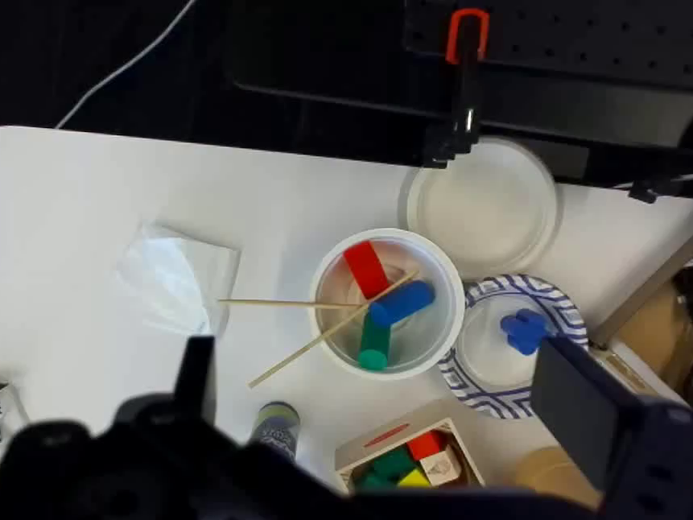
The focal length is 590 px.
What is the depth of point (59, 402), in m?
0.702
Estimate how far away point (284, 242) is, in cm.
65.0
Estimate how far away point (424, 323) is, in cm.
61.4
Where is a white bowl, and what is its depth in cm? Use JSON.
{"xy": [423, 338], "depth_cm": 60.7}
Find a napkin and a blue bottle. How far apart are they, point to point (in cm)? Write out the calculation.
Napkin: pixel (181, 278), depth ≈ 64.7 cm
Blue bottle: pixel (277, 430), depth ≈ 61.5 cm
Difference in the image plane ≈ 19.0 cm
Depth difference = 64.7 − 61.5 = 3.2 cm
Straight-line distance = √(difference in the image plane² + depth difference²) = √(19.0² + 3.2²) = 19.3 cm
